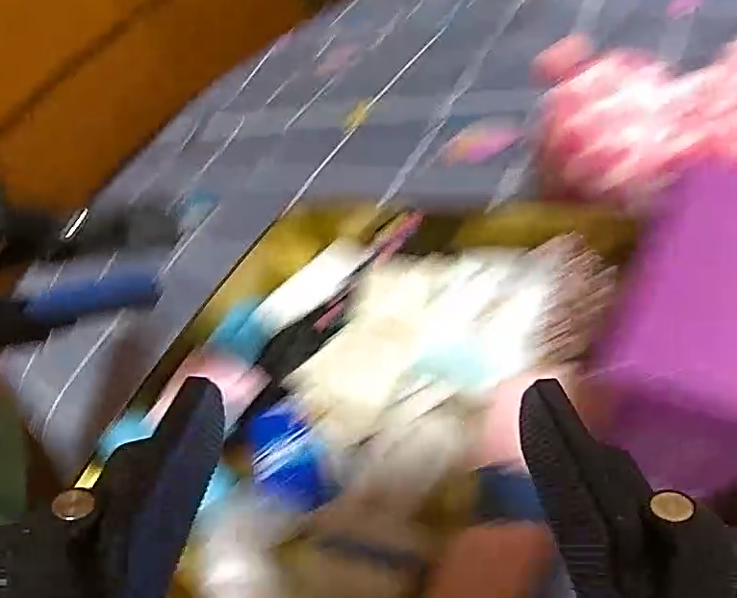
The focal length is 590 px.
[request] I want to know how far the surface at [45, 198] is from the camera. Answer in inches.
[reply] 33.0
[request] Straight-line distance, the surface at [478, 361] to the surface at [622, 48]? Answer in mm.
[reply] 372
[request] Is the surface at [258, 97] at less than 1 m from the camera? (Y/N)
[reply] Y
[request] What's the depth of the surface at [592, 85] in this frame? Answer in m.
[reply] 0.294
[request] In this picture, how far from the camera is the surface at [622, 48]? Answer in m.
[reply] 0.482
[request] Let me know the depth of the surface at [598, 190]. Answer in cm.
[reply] 31.0
